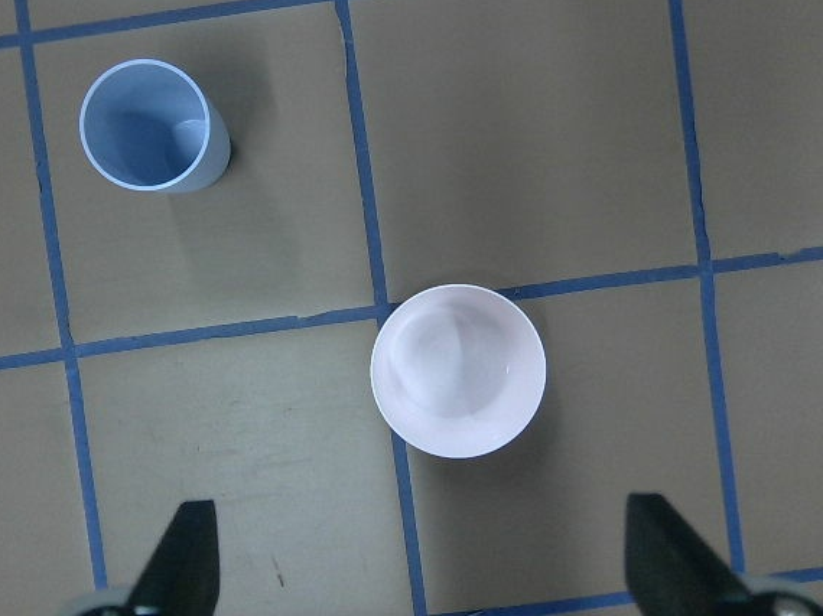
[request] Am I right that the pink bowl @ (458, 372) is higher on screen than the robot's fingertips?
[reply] yes
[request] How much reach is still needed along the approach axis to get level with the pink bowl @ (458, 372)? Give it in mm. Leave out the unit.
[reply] 340
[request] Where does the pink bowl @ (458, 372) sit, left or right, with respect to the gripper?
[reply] right
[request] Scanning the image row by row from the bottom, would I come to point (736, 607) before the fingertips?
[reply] yes
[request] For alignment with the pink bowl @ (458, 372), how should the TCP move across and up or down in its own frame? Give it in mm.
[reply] right: 55 and down: 57
